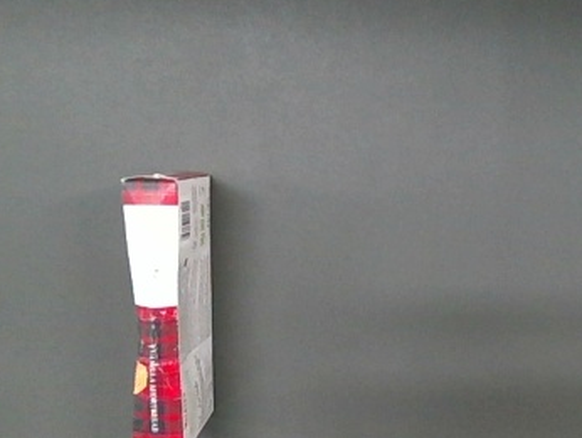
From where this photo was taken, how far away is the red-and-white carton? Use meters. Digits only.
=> 0.454
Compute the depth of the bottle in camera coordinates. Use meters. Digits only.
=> No bottle in view.
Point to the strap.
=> Not visible.
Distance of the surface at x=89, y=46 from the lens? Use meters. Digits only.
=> 0.543
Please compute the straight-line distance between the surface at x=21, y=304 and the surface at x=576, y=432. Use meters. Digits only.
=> 0.483
